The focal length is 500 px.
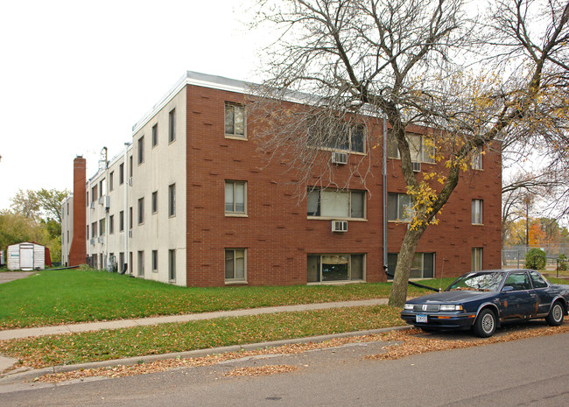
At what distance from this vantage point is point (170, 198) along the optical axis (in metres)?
20.4

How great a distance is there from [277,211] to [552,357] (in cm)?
1318

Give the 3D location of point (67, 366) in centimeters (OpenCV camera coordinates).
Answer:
(-329, 247, 752)

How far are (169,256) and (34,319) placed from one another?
8.82m

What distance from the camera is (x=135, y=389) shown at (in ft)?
21.4

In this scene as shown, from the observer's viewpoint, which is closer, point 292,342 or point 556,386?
point 556,386

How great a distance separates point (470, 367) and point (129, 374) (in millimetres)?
5061

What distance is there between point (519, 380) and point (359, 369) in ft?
7.10

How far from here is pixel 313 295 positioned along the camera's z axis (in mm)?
16641

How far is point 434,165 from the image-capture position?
25.2m

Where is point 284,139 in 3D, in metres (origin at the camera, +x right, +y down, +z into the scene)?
(-0.01, -1.75, 13.59)

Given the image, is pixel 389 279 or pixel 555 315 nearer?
pixel 555 315

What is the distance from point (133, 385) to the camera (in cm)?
673

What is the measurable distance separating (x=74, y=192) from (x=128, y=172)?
19866mm

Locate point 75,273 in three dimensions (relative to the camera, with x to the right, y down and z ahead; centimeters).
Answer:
(-1127, 378, 2677)

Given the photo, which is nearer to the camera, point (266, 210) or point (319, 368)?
point (319, 368)

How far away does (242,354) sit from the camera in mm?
8672

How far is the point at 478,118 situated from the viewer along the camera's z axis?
1212 cm

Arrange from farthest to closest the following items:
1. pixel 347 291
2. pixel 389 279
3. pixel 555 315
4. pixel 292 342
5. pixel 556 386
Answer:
pixel 389 279 → pixel 347 291 → pixel 555 315 → pixel 292 342 → pixel 556 386

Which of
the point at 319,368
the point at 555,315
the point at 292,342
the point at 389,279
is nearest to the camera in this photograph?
the point at 319,368

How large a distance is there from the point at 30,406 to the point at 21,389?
1013 millimetres

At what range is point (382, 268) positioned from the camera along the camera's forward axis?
22.9 m

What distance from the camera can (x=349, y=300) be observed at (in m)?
15.9
